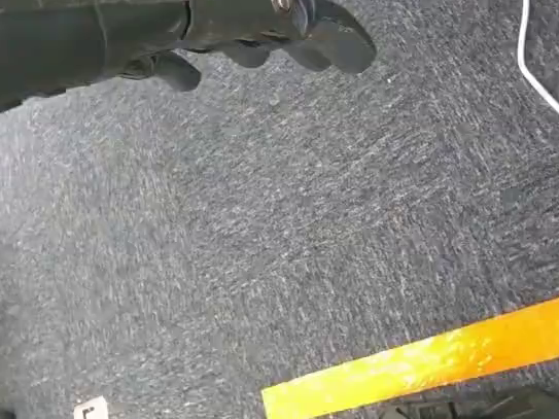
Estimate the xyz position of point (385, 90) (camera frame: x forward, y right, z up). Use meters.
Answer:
(0.641, 0.152, 0.171)

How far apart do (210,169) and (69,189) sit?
0.53 meters

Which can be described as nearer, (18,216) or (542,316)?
(542,316)

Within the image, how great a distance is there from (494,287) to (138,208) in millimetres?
721

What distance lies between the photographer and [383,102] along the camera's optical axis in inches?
25.21

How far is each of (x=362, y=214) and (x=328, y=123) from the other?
6.11 inches

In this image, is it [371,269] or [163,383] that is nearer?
[371,269]

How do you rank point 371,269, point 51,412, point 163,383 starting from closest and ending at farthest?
point 371,269, point 163,383, point 51,412

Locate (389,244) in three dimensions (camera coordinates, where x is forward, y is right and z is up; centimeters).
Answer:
(61.5, 15.3, -4.9)

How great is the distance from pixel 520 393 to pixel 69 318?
102.4 cm

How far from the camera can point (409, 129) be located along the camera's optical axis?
614 mm

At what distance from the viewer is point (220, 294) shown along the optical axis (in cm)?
80.1

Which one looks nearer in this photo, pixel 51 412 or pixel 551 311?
pixel 551 311

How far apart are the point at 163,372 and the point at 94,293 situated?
0.30m

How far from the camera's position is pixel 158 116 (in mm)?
942

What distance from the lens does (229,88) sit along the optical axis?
0.82m

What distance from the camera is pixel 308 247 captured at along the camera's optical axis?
0.69 meters

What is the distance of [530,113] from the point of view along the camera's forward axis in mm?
531

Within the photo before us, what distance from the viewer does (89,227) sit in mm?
1079

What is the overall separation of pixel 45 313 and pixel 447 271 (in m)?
1.08

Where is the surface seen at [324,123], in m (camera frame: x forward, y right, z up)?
(0.694, 0.070, 0.134)

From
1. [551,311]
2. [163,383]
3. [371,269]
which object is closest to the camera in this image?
[551,311]

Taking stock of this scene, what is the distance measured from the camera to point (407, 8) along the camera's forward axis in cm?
63.9
